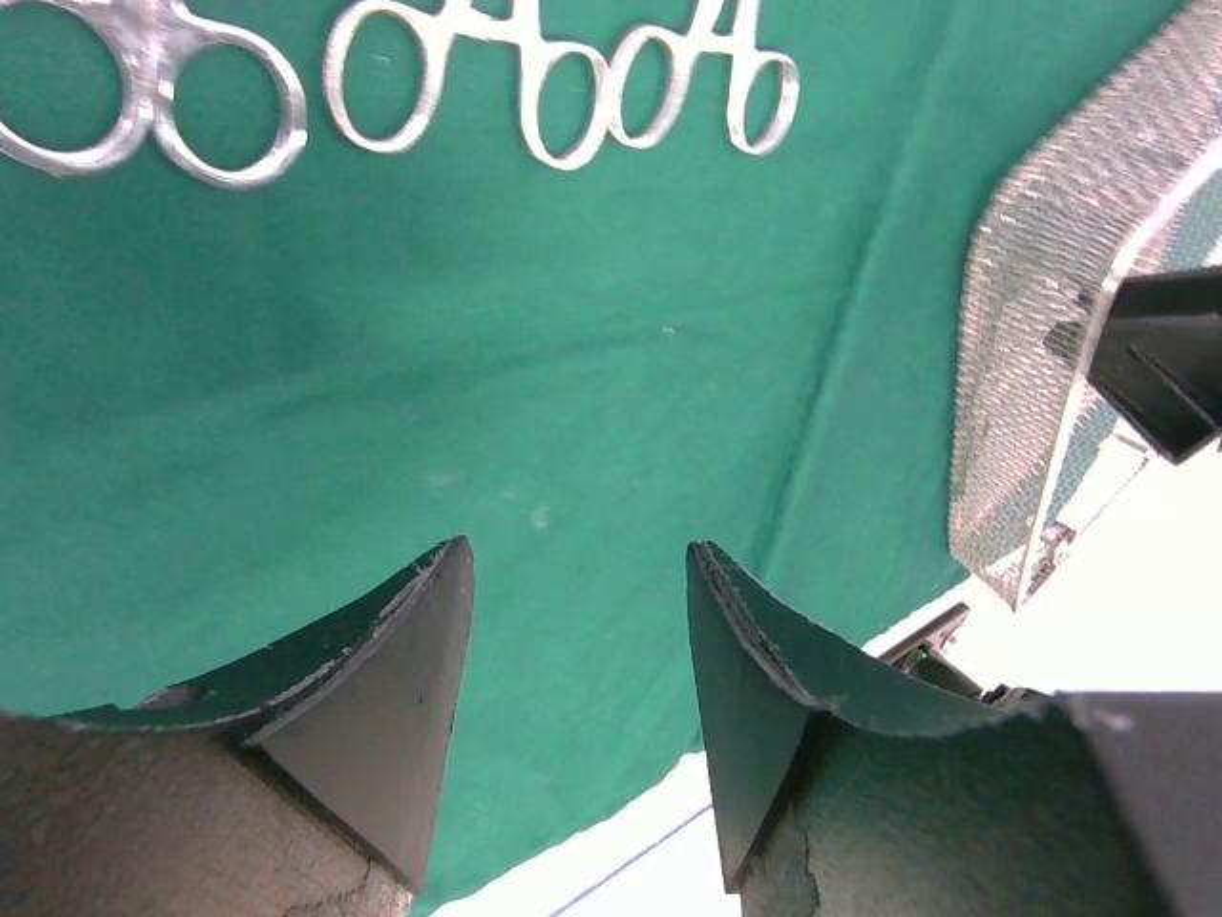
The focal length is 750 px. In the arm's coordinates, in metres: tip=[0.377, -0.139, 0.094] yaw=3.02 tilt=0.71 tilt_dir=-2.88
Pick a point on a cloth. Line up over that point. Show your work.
Cloth: at (367, 358)
Spot straight below the gripper: (412, 397)
Error right in the picture ≈ -0.010 m
Error up in the picture ≈ 0.015 m
Picture right, in the arm's axes = (cos(yaw), sin(yaw)) = (cos(3.02), sin(3.02)) = (-0.993, 0.121)
Picture up, in the arm's axes = (-sin(yaw), cos(yaw)) = (-0.121, -0.993)
Move = error right × picture right + error up × picture up = -0.010 × (-0.993, 0.121) + 0.015 × (-0.121, -0.993) = (0.008, -0.016) m
Goal = tip + move = (0.377, -0.139) + (0.008, -0.016) = (0.385, -0.155) m
Distance to move = √(0.008² + (-0.016)²) = 0.018 m
Lined up already (within 0.02 m)? 0.018 < 0.02, so yes
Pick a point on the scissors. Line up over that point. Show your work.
Scissors: at (149, 37)
Spot straight below the gripper: (412, 397)
Error right in the picture ≈ -0.036 m
Error up in the picture ≈ 0.086 m
Picture right, in the arm's axes = (cos(yaw), sin(yaw)) = (cos(3.02), sin(3.02)) = (-0.993, 0.121)
Picture up, in the arm's axes = (-sin(yaw), cos(yaw)) = (-0.121, -0.993)
Move = error right × picture right + error up × picture up = -0.036 × (-0.993, 0.121) + 0.086 × (-0.121, -0.993) = (0.025, -0.090) m
Goal = tip + move = (0.377, -0.139) + (0.025, -0.090) = (0.402, -0.229) m
Distance to move = √(0.025² + (-0.090)²) = 0.093 m
Lined up already (within 0.02 m)? 0.093 ≥ 0.02, so no
